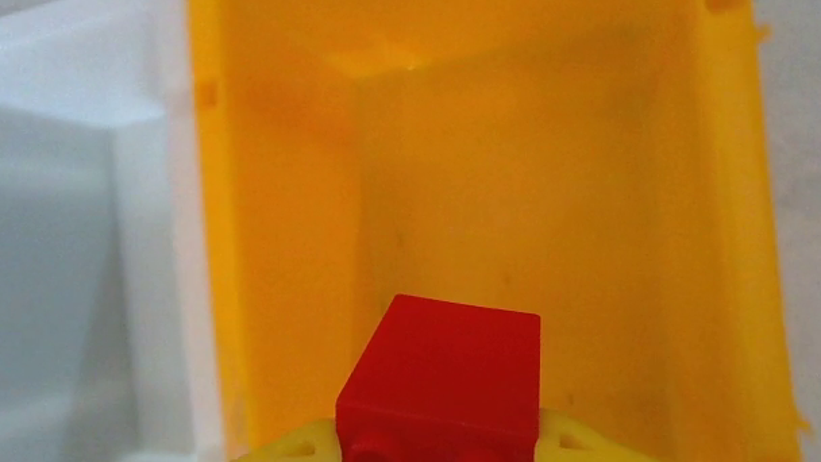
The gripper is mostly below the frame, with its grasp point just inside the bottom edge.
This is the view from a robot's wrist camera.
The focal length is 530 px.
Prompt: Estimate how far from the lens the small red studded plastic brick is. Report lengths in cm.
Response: 8.1 centimeters

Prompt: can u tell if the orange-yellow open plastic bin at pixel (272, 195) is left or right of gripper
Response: left

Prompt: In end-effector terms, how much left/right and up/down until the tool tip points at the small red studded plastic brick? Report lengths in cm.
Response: right 0.1 centimeters, up 1.6 centimeters

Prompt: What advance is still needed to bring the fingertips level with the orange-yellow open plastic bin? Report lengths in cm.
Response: 6.8 centimeters

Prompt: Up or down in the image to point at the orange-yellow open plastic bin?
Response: up

